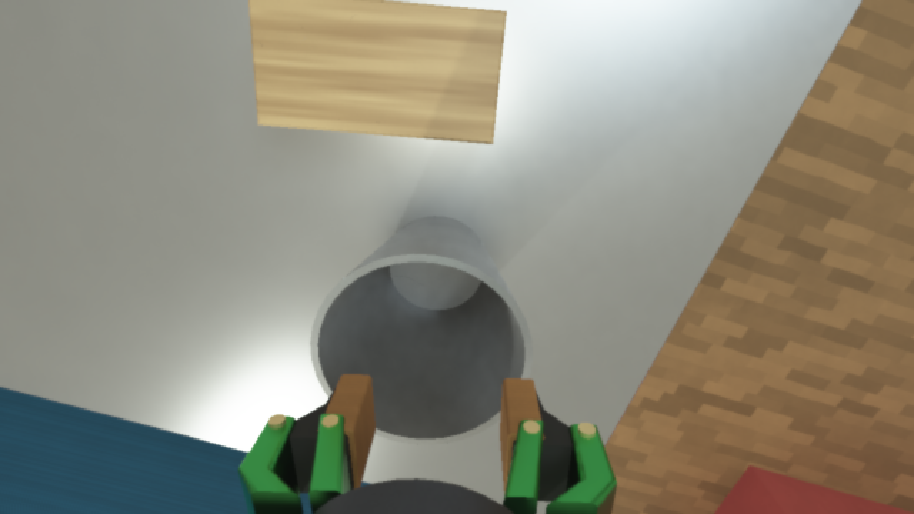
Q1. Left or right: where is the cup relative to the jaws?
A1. left

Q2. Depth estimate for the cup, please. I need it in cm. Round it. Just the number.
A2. 25

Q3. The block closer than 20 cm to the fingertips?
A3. yes

